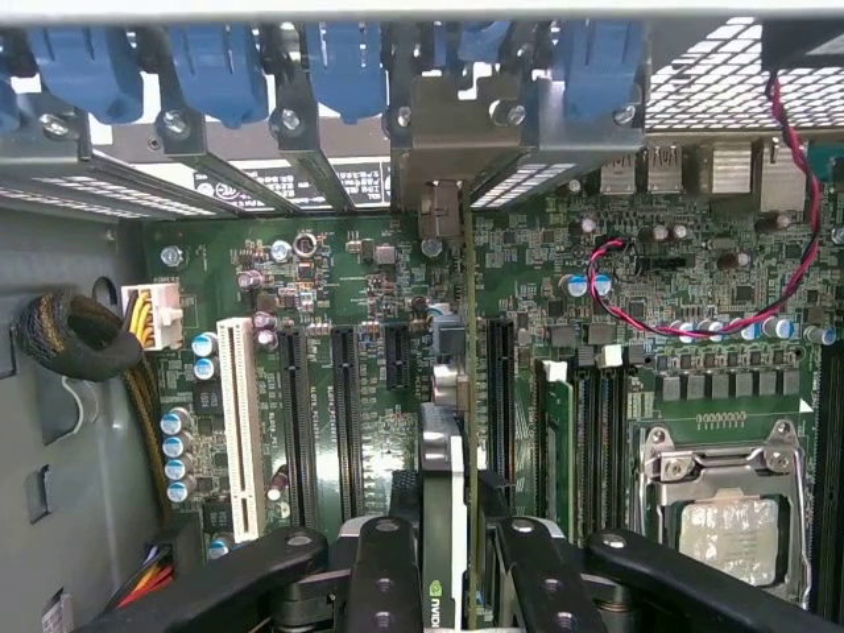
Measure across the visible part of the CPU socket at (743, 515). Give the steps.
True size ≈ 7.5 cm
Edges: (632, 521), (804, 513)
Apparent size = √((804 - 632)² + (521 - 513)²) = 172 px
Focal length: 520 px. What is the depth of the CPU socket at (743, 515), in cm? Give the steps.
Depth = focal length · true size / apparent size = 520 · 7.5 / 172 = 22.7 cm
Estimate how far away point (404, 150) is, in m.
0.096
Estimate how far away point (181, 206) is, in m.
0.163
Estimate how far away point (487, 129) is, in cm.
9.2
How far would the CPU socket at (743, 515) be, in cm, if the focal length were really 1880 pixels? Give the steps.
Depth = focal length · true size / apparent size = 1880 · 7.5 / 172 = 82.0 cm
